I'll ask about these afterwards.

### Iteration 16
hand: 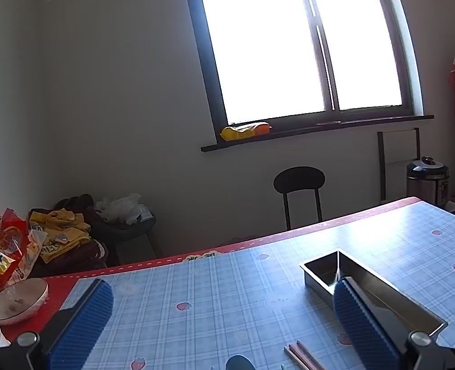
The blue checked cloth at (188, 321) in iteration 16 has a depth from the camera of 0.45 meters.
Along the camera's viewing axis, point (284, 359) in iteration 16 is 0.33 meters out.

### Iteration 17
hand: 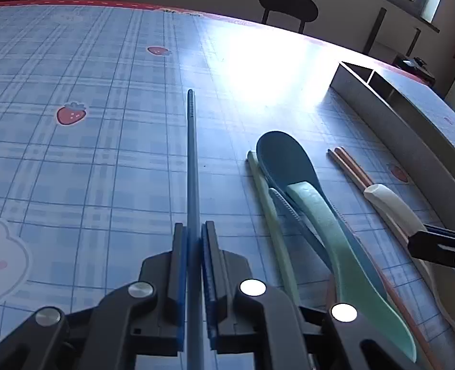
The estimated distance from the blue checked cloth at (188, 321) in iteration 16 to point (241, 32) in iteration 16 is 1.46 meters.

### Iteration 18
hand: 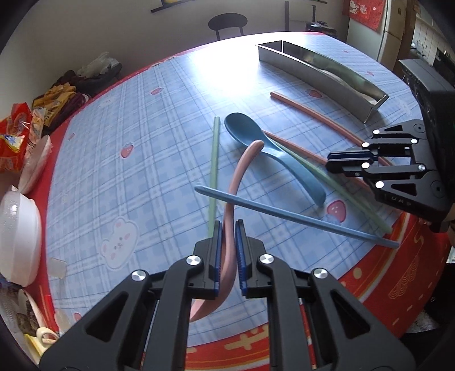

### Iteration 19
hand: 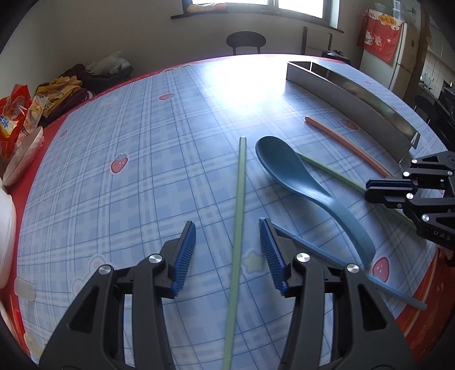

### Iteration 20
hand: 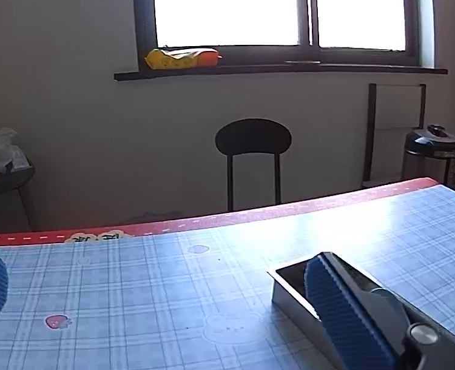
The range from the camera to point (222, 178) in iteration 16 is 1.41 meters.
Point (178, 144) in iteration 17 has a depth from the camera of 0.22 meters.
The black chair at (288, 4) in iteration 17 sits 0.99 meters from the camera.
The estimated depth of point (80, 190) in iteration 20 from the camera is 1.24 meters.
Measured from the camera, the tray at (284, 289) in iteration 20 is 0.37 meters away.
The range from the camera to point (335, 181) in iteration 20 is 1.57 meters.
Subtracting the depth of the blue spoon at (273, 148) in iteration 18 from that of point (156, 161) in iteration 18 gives 0.03 meters.
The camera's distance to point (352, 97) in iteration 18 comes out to 0.19 meters.
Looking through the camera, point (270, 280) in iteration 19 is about 0.10 meters away.
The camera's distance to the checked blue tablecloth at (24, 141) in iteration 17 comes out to 0.17 meters.
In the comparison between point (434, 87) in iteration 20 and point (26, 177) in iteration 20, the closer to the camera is point (26, 177) in iteration 20.
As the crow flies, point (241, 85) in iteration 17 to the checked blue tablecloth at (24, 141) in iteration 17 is 0.23 meters.
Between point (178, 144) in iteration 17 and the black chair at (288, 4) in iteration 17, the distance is 1.06 meters.
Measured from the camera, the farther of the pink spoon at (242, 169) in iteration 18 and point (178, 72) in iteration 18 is point (178, 72) in iteration 18.
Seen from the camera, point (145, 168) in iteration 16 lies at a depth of 1.36 meters.
